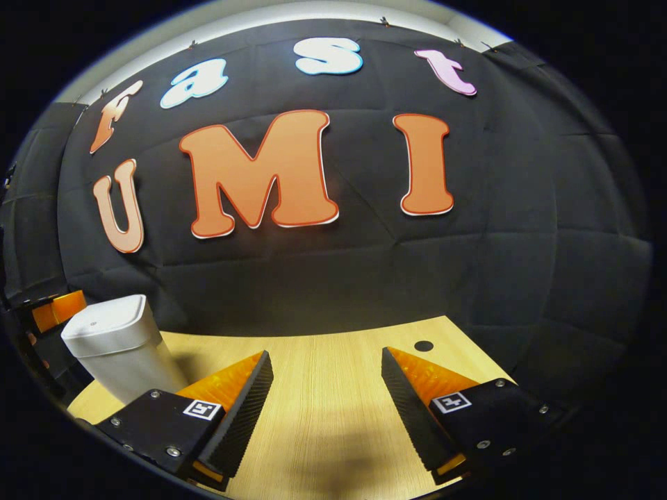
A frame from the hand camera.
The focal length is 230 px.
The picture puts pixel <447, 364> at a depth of 435 millimetres.
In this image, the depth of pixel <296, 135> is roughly 436 millimetres.
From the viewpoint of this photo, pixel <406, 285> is 591 millimetres away.
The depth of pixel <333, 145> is 457 millimetres.
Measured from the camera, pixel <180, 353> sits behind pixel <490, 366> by 114 millimetres.
